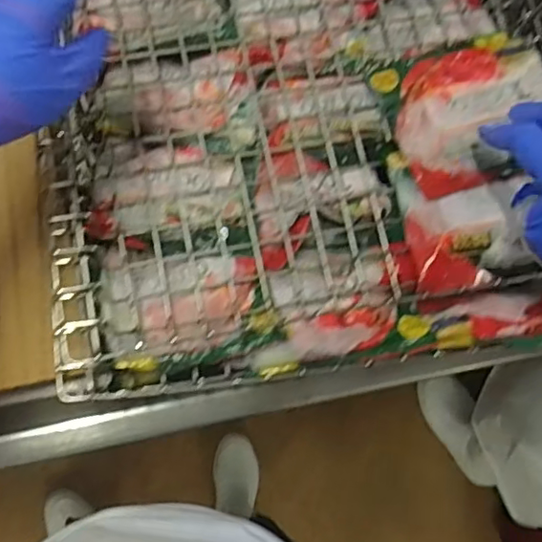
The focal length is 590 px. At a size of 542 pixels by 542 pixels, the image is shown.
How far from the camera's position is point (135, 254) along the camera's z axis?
1.526 feet

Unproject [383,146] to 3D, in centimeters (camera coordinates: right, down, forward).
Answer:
(8.9, -10.0, 49.8)

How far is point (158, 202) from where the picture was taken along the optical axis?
46.0 cm

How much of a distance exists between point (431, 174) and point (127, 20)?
0.292 metres

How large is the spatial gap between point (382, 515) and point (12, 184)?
44.08 inches

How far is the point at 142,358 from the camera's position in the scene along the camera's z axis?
1.434 ft

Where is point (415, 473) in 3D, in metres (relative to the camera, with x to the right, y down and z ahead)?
(0.307, 0.445, 1.295)

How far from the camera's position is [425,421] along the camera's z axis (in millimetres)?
1305

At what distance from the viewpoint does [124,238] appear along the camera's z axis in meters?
0.448

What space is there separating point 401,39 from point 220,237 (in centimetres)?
25.3

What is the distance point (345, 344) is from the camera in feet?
1.477

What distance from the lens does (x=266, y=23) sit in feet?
1.719

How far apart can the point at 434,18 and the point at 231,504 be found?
938mm

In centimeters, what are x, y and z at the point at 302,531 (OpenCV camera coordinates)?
(6.2, 56.0, 123.8)

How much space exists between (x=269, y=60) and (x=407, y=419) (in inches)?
39.03

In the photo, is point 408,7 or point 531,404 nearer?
point 408,7

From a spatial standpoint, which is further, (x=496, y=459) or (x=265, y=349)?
(x=496, y=459)

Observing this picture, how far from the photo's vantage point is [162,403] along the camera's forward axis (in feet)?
1.614

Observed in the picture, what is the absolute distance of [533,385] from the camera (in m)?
0.993

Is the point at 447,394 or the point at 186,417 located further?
the point at 447,394

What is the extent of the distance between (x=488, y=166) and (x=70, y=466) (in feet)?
3.442

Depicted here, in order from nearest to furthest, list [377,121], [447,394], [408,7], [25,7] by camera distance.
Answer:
[25,7] → [377,121] → [408,7] → [447,394]

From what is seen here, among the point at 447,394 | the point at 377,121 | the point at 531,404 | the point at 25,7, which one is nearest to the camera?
the point at 25,7
